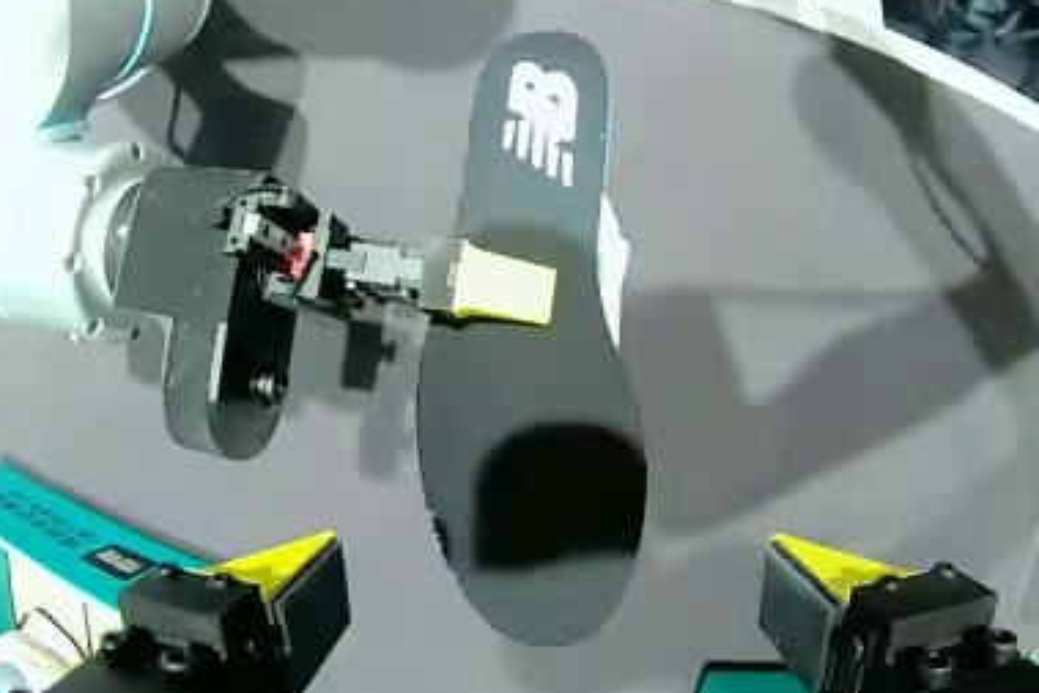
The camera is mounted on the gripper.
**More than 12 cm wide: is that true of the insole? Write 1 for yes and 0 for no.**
0

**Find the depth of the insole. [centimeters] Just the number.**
22.2

